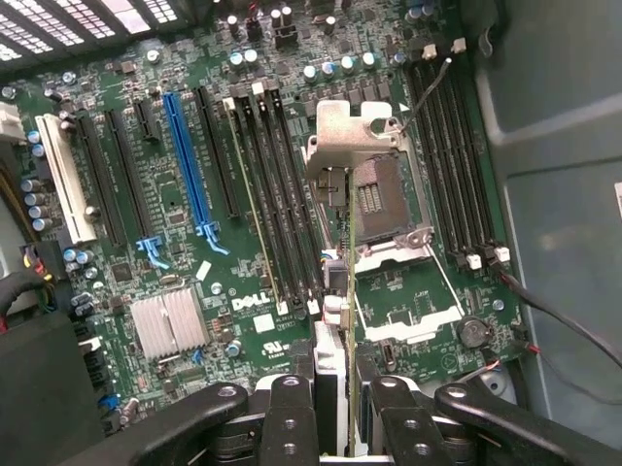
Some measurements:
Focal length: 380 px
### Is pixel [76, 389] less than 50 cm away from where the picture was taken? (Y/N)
Y

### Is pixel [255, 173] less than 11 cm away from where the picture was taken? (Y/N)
N

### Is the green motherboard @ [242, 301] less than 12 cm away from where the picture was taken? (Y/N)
N

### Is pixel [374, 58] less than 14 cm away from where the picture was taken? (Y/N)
N

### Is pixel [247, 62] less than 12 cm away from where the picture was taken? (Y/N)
N

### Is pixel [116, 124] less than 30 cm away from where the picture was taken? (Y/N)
Y

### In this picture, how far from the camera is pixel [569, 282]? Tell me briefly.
Depth: 22.4 cm.

